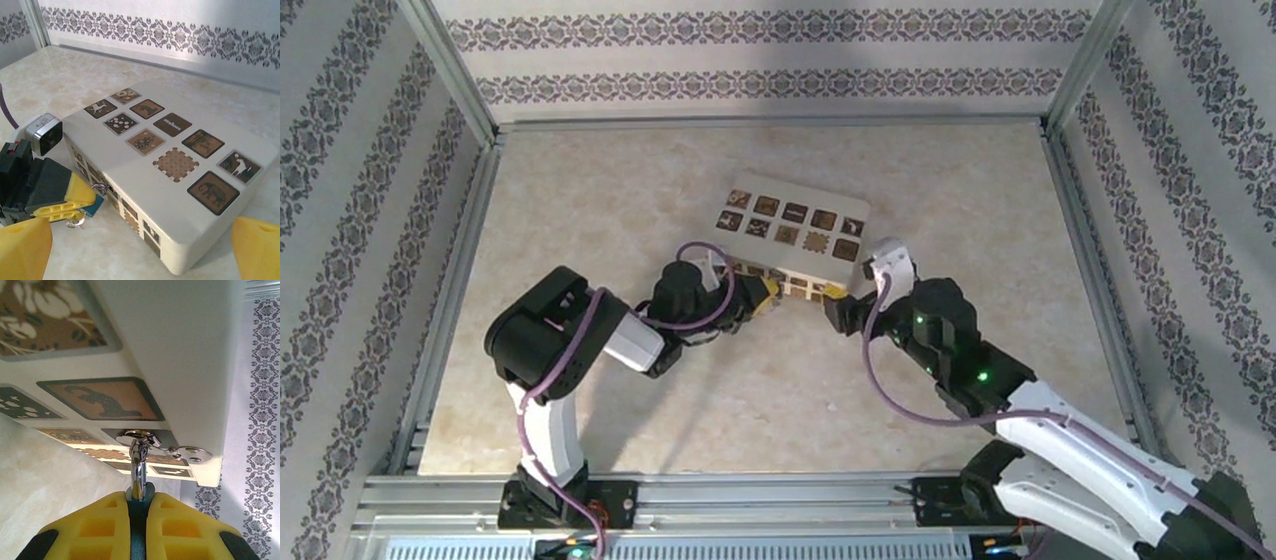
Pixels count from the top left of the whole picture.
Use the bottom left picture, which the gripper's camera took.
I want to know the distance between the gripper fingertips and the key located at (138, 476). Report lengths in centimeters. 1.6
